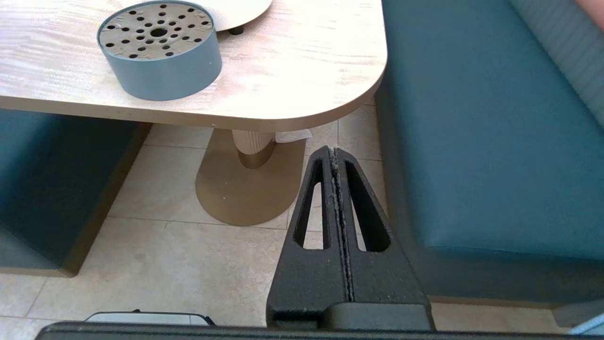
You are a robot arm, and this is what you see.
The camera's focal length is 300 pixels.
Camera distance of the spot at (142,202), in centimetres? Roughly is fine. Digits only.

106

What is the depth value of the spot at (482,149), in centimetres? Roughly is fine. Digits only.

69

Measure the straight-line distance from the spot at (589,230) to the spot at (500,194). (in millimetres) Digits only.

171

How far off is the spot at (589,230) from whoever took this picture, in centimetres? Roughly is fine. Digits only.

59

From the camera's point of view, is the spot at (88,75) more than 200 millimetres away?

yep

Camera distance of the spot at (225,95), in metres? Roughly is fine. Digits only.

0.33

